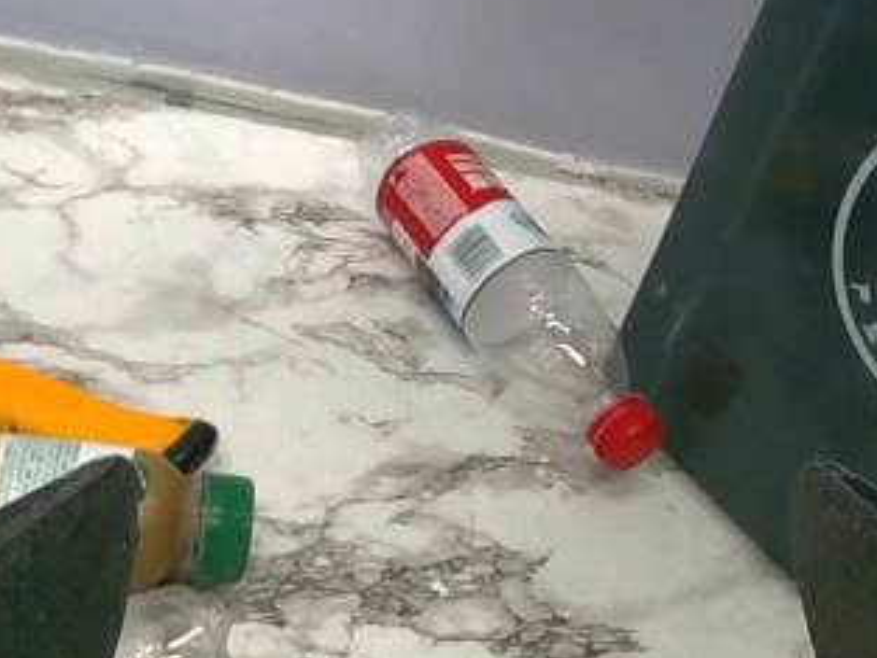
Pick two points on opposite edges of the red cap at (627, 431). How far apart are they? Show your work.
Physical size ≈ 3.3 cm
Edges: (600, 459), (651, 408)
Size in the image = √((651 - 600)² + (459 - 408)²) = 72 px
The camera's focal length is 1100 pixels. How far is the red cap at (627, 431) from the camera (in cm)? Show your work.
Depth = focal length · physical size / size in the image = 1100 · 3.3 / 72 = 50.4 cm
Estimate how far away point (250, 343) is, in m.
0.516
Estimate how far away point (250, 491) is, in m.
0.405
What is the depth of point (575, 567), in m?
0.484
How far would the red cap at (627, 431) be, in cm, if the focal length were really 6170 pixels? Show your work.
Depth = focal length · physical size / size in the image = 6170 · 3.3 / 72 = 282.8 cm
